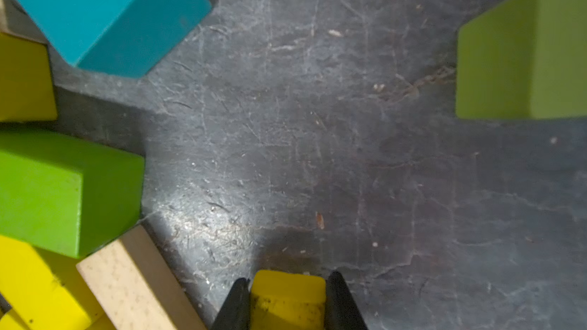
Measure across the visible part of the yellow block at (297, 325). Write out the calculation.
Actual size: about 2.5 cm
Edge pixels: (250, 324), (323, 327)
Apparent size = sqrt((323 - 250)^2 + (327 - 324)^2) = 73 px
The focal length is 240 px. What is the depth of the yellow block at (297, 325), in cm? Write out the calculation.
Depth = focal length * actual size / apparent size = 240 * 2.5 / 73 = 8.2 cm
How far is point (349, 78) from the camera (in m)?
0.090
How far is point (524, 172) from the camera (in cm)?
8.9
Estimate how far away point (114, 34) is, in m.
0.069
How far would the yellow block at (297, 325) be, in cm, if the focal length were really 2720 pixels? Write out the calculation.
Depth = focal length * actual size / apparent size = 2720 * 2.5 / 73 = 93.2 cm
